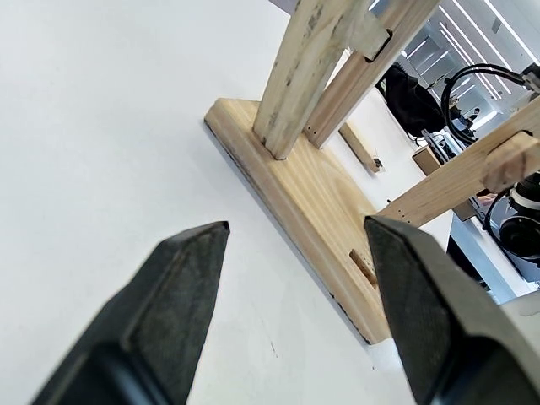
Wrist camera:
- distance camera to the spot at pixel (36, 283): 97 millimeters
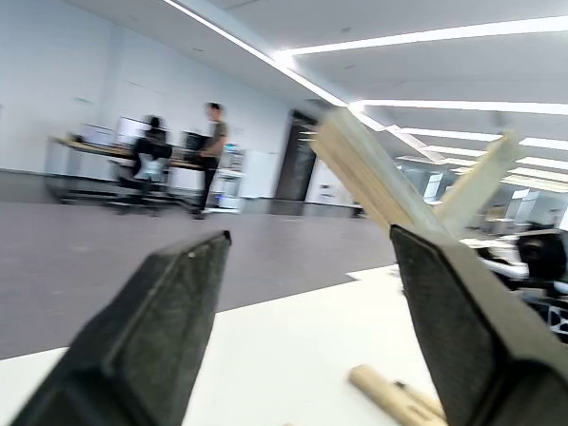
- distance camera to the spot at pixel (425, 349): 73 millimeters
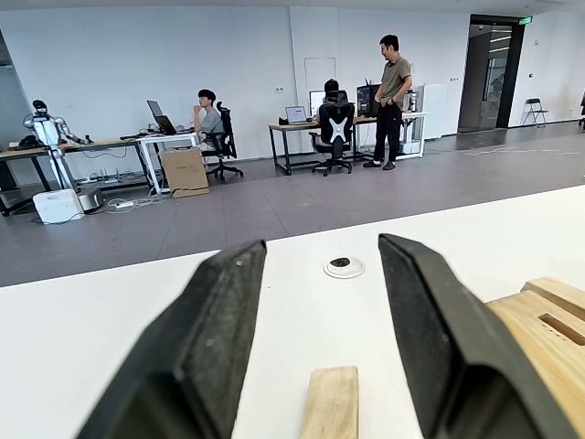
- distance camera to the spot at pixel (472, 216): 558 millimeters
